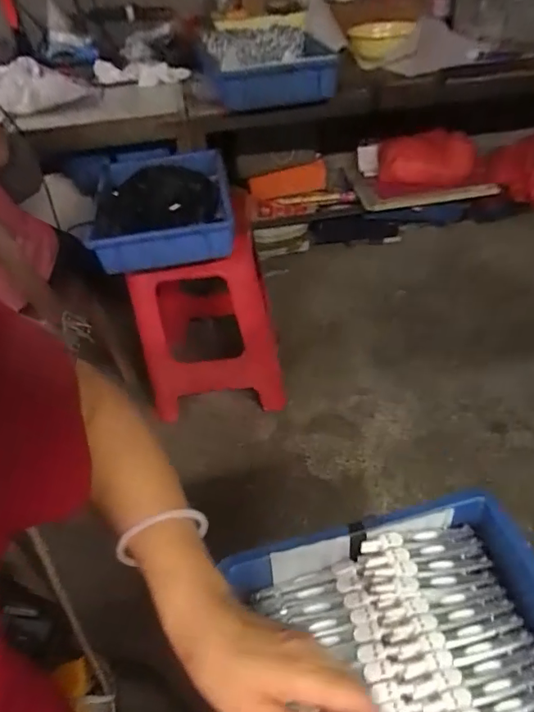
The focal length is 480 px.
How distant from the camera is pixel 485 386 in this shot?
1.36 meters

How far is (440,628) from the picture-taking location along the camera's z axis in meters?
0.38

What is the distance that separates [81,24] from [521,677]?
1969 millimetres

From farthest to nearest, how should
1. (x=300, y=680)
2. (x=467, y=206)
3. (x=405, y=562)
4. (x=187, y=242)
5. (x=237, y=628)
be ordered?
(x=467, y=206) → (x=187, y=242) → (x=405, y=562) → (x=237, y=628) → (x=300, y=680)

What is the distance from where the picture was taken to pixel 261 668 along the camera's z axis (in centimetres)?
25.5

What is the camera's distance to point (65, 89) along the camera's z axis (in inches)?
60.00

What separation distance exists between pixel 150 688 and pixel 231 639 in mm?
762

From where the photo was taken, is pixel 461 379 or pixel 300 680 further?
pixel 461 379

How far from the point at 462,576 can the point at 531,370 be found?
1.12 meters

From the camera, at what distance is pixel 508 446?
1.18 m

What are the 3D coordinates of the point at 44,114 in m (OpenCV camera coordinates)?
(-0.575, -0.607, 1.438)

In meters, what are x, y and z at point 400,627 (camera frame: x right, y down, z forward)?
(0.118, 0.242, 0.381)

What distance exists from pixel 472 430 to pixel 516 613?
0.91 m

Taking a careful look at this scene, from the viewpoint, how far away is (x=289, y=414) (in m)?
1.31

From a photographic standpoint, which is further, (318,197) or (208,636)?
(318,197)

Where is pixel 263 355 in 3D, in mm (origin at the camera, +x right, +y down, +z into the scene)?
(-7, 12, 1299)

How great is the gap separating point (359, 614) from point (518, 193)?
79.87 inches

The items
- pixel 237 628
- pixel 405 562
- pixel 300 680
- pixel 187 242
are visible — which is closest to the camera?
pixel 300 680

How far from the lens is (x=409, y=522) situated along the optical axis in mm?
449

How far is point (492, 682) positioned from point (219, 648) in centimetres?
25.0

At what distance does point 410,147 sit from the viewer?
183.1cm

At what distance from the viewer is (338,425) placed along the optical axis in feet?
4.11

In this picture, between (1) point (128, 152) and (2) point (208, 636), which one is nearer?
(2) point (208, 636)
